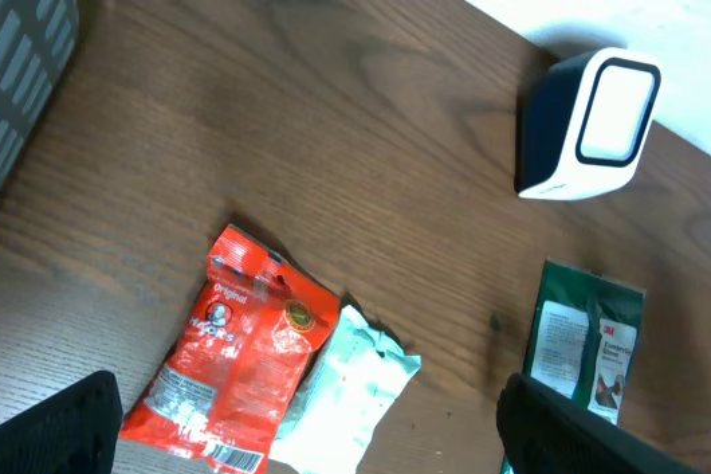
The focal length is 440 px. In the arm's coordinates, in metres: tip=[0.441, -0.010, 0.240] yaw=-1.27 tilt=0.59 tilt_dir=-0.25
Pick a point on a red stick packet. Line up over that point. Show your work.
Red stick packet: at (209, 414)
Spot straight below the gripper: (199, 302)
Gap right in the image ≈ 0.008 m
Gap up in the image ≈ -0.076 m
Image right, in the arm's axes = (cos(yaw), sin(yaw)) = (cos(-1.27), sin(-1.27)) = (0.296, -0.955)
Image up, in the arm's axes = (-sin(yaw), cos(yaw)) = (0.955, 0.296)
Move = gap right × image right + gap up × image up = 0.008 × (0.296, -0.955) + (-0.076) × (0.955, 0.296) = (-0.070, -0.030) m
New position = tip + move = (0.441, -0.010) + (-0.070, -0.030) = (0.371, -0.040) m
Distance to move = √((-0.070)² + (-0.030)²) = 0.076 m
Already lined up (within 0.02 m)? 0.076 ≥ 0.02, so no
